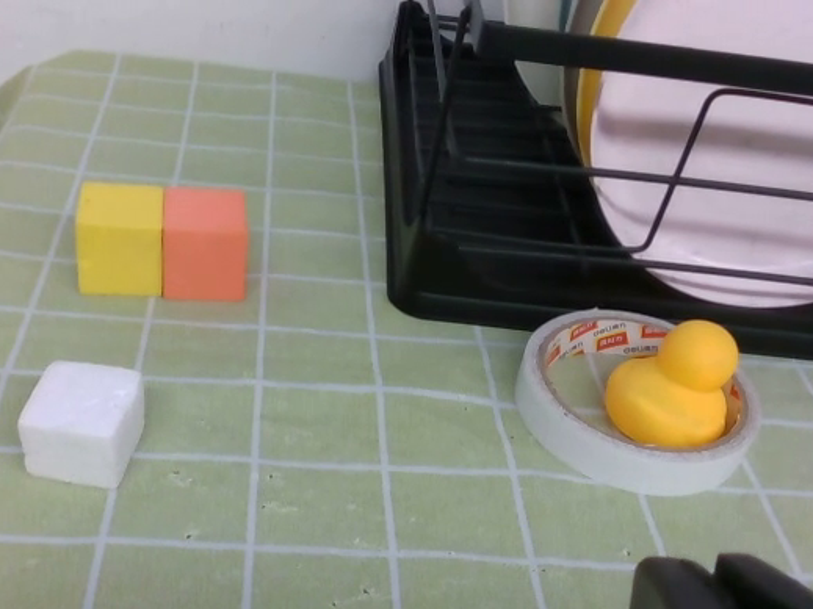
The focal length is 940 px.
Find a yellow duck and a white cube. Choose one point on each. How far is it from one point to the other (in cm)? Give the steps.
Yellow duck: pixel (666, 401), depth ≈ 33.5 cm
White cube: pixel (82, 417), depth ≈ 29.2 cm
Difference in the image plane ≈ 19.5 cm
Depth difference = 33.5 - 29.2 = 4.3 cm
Distance = sqrt(difference in the image plane^2 + depth difference^2) = sqrt(19.5^2 + 4.3^2) = 20.0 cm
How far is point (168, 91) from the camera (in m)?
0.547
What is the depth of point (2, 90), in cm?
57.2
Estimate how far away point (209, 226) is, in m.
0.371
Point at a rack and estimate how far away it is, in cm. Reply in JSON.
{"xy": [545, 265], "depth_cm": 38.4}
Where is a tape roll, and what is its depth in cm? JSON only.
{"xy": [597, 451], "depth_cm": 32.4}
